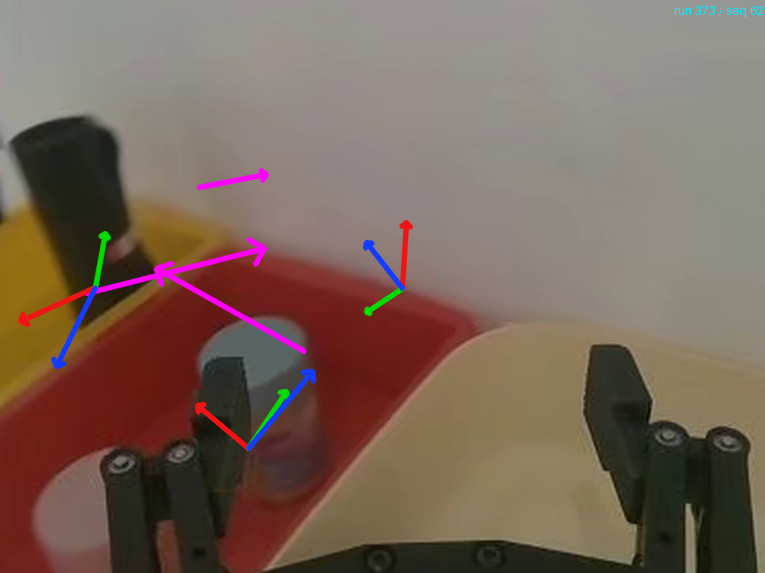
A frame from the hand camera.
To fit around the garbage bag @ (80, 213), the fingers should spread 1.8 in.
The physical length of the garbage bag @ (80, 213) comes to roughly 4.2 in.
